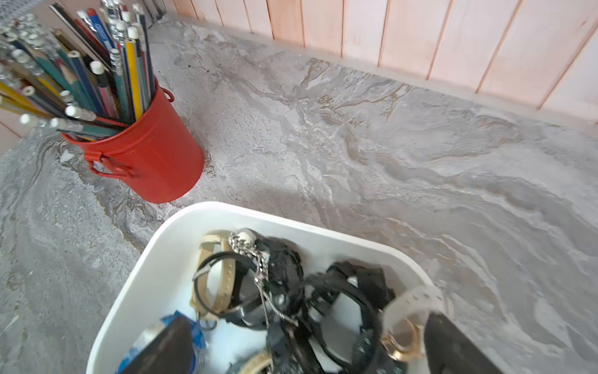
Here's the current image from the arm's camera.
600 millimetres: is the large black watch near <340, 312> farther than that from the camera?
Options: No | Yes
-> No
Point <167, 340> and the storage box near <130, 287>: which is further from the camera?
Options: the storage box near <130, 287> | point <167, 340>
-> the storage box near <130, 287>
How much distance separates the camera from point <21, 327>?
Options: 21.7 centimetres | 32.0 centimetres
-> 32.0 centimetres
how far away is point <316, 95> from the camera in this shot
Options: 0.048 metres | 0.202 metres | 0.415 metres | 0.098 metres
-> 0.415 metres
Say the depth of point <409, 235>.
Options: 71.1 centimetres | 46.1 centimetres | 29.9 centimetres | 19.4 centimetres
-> 29.9 centimetres
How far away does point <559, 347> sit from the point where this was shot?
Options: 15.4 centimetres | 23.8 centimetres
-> 23.8 centimetres
